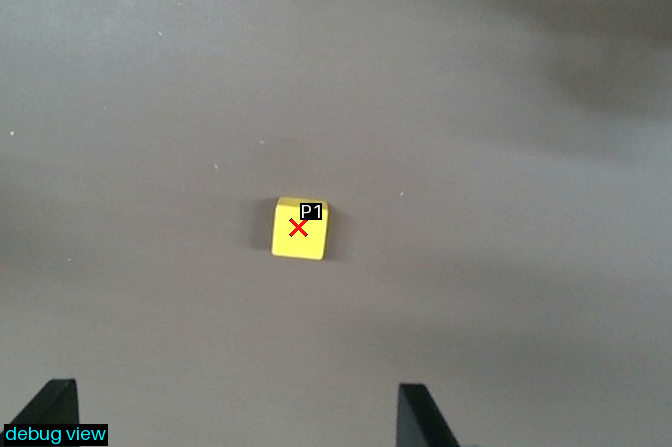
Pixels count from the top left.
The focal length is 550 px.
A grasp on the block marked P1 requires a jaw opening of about five centimetres.
